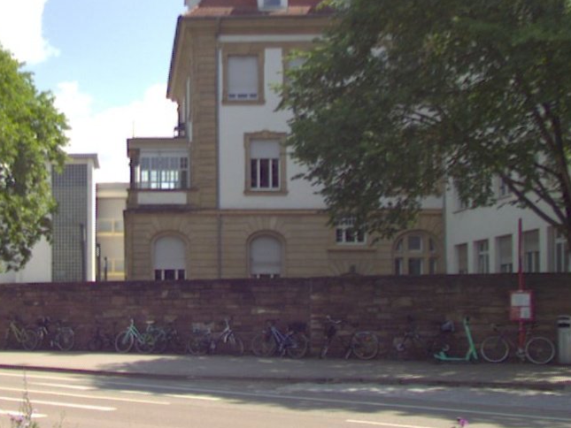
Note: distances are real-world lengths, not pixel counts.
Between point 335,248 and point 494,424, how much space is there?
30.4m

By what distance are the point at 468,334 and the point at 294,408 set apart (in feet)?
32.1

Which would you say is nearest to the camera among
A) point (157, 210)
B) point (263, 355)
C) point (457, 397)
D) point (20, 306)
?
point (457, 397)

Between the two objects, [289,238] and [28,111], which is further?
[289,238]

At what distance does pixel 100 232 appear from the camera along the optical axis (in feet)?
241

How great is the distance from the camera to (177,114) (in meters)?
57.2

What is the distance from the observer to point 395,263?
146ft

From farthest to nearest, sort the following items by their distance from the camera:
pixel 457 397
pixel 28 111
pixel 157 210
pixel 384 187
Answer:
pixel 157 210 → pixel 28 111 → pixel 384 187 → pixel 457 397

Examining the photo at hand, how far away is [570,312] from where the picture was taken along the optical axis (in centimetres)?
2385

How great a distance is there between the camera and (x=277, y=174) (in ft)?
145

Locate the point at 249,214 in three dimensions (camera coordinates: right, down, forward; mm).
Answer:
(-1836, 7, 43221)

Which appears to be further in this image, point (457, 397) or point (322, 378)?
point (322, 378)

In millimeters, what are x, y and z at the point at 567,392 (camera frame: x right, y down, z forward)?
(5452, 3491, 19052)

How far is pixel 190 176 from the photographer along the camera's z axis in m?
47.0

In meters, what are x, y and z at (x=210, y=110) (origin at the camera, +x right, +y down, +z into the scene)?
(-3.72, -4.90, 43.58)

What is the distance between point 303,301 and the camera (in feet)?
85.0

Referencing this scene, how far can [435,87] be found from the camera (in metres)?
21.3

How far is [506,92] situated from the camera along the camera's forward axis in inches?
960

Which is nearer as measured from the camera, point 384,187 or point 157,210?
point 384,187

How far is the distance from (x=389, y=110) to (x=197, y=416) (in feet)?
36.2

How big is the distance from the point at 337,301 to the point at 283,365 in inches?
102

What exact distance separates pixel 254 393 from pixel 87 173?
51.3 metres

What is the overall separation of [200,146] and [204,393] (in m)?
26.5
